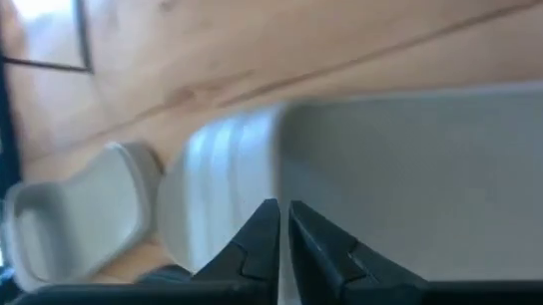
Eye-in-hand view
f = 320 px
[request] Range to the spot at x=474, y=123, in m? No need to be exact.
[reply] 0.13 metres.
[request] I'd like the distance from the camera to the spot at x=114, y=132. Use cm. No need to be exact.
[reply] 29 centimetres.
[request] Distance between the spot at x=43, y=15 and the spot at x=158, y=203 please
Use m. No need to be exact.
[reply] 0.28 metres.
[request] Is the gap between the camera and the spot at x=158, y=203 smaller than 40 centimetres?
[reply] Yes.
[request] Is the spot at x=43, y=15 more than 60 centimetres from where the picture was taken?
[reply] No.
